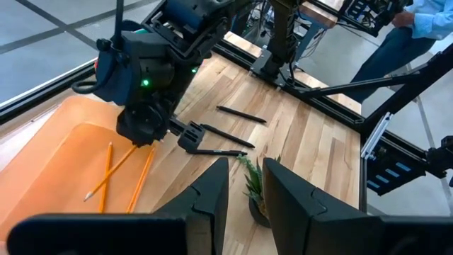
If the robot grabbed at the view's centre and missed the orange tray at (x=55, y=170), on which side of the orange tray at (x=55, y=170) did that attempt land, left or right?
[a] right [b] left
a
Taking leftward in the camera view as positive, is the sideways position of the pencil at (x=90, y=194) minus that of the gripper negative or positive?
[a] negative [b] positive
b
